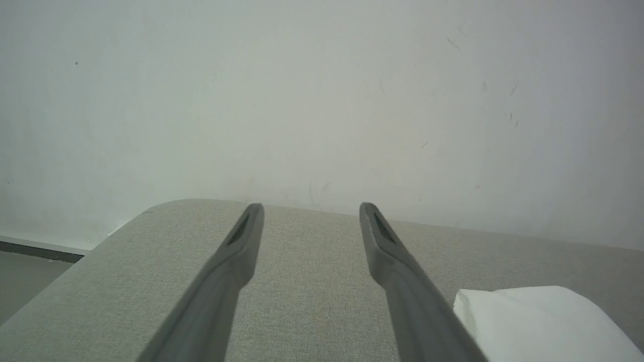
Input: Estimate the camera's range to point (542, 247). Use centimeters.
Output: 42
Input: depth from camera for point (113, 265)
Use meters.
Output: 0.29
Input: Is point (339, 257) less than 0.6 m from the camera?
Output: yes
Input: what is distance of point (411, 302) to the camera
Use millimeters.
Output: 64
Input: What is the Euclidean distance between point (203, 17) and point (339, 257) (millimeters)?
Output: 498
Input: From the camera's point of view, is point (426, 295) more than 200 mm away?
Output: no
